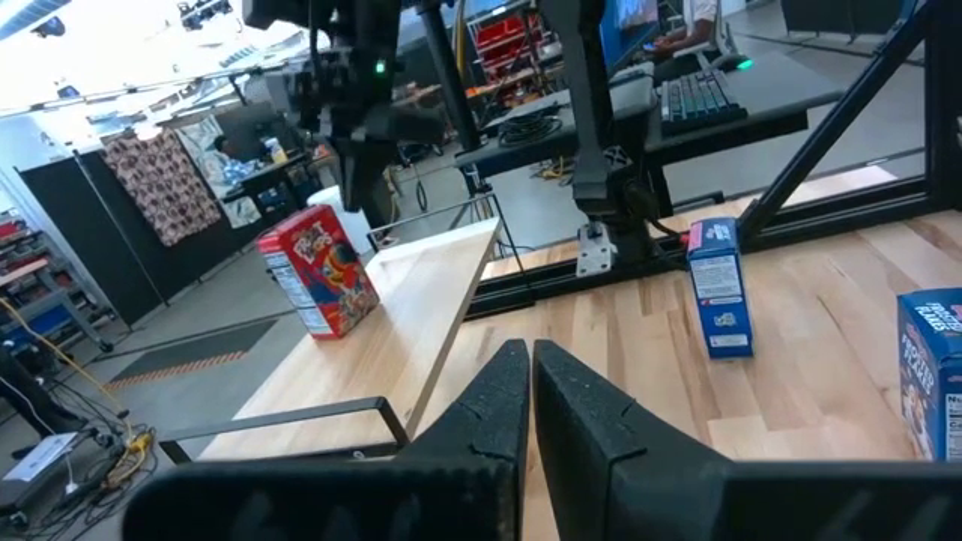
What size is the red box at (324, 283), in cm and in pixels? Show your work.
True size ~ 12.5 cm
Endpoints: (290, 219), (349, 328)
Size in pixels = sqrt((349 - 290)**2 + (328 - 219)**2) = 124 px
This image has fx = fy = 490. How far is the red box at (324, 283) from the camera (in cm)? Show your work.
Distance from the camera = focal length * true size / size in pixels = 490 * 12.5 / 124 = 49.4 cm
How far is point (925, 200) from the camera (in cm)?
56.5
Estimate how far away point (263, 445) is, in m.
0.373
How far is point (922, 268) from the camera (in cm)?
49.2
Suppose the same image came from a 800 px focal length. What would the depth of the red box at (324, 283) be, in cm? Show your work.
Distance from the camera = focal length * true size / size in pixels = 800 * 12.5 / 124 = 80.6 cm
